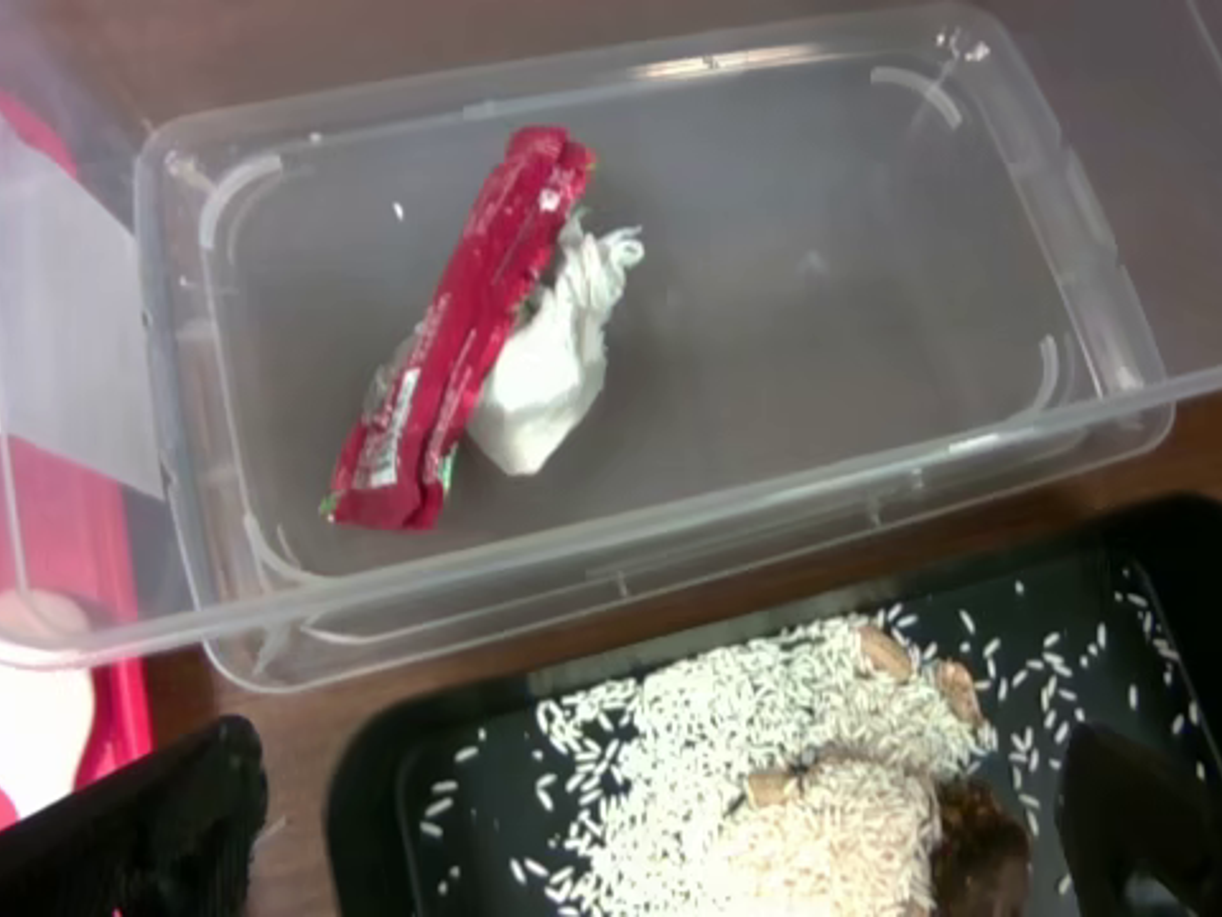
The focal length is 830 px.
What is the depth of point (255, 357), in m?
0.256
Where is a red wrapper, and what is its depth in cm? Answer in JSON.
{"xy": [388, 485], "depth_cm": 21.2}
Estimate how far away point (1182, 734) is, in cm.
25.0
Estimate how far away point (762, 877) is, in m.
0.228
